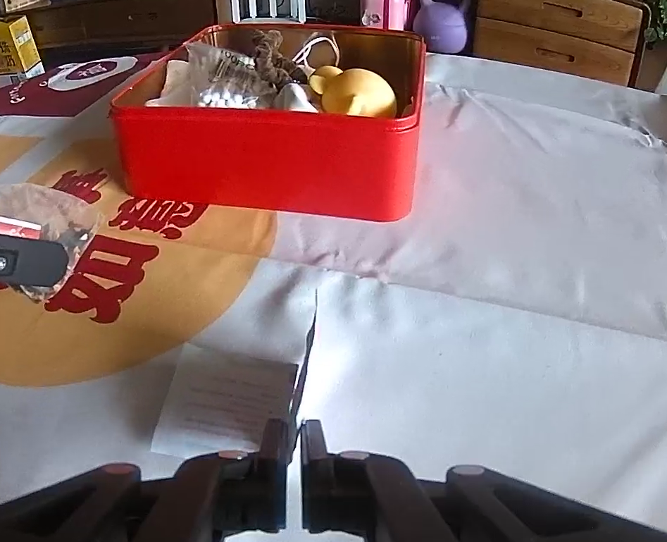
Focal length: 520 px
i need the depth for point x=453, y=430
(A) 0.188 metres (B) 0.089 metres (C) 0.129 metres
A
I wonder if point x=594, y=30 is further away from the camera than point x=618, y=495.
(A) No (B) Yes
B
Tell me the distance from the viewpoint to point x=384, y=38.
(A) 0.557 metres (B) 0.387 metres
B
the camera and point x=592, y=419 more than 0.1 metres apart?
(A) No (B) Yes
B
